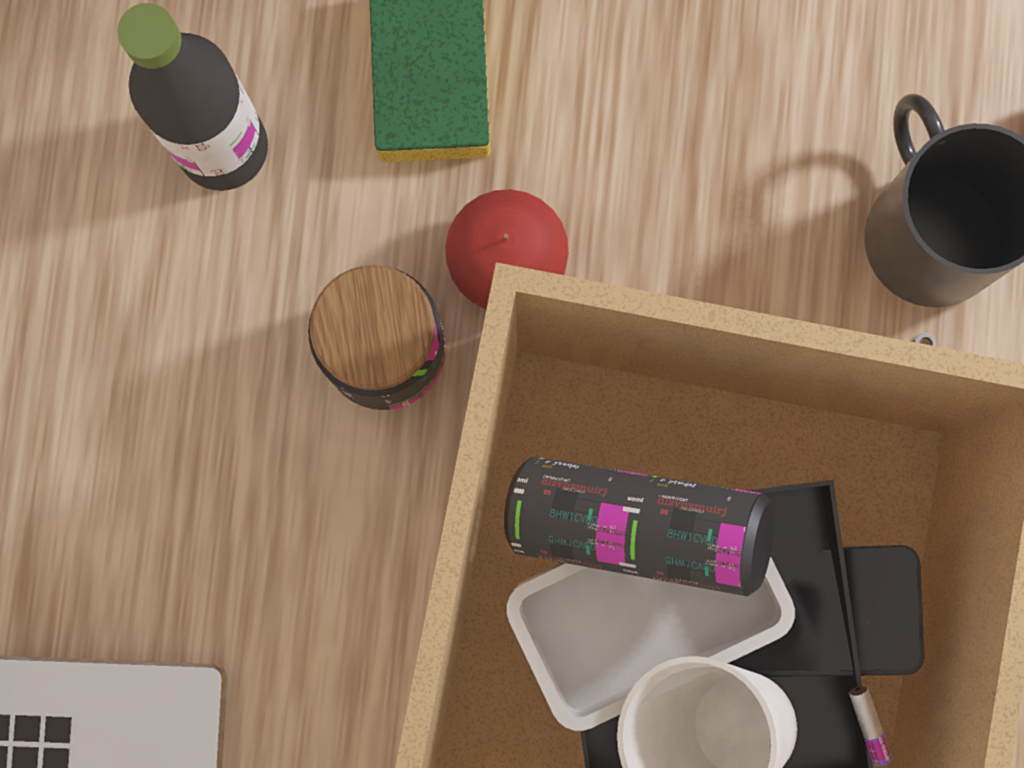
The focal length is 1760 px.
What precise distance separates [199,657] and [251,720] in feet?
0.168

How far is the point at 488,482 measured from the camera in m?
1.053

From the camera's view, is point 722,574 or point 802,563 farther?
point 802,563

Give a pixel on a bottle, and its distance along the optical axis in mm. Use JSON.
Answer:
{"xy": [192, 100], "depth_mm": 976}

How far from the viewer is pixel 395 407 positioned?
1.105 m

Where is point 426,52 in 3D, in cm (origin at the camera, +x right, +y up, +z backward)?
(-5.4, 21.0, -111.0)

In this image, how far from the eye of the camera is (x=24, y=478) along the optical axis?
1114mm

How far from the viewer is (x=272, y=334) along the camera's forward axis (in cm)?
112.4

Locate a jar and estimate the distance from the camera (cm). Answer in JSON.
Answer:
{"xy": [377, 337], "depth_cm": 102.3}

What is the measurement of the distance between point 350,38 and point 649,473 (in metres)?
0.344

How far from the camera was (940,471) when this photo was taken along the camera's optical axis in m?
1.097

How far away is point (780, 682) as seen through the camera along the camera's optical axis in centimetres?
98.7

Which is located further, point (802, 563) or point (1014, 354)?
point (1014, 354)

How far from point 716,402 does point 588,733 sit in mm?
240

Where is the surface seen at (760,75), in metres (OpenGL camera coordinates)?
(0.162, 0.201, -1.143)

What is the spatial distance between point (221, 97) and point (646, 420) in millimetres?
333

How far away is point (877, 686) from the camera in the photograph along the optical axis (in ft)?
3.580

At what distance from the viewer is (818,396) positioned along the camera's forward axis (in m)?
1.060

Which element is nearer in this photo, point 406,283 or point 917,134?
point 406,283
